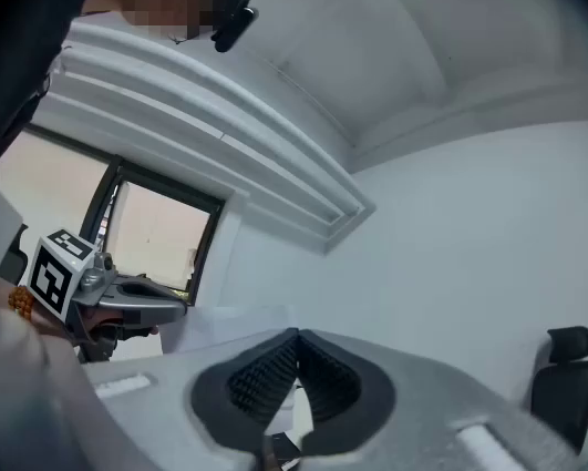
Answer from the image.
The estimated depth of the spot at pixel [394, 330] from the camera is 95.9 cm.
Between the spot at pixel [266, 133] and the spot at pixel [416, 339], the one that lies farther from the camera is the spot at pixel [266, 133].
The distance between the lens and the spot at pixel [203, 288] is 102.1 cm.
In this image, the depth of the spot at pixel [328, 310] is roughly 145.8 cm.
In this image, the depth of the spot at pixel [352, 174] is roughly 182.2 cm.
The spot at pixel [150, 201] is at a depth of 106.4 cm.
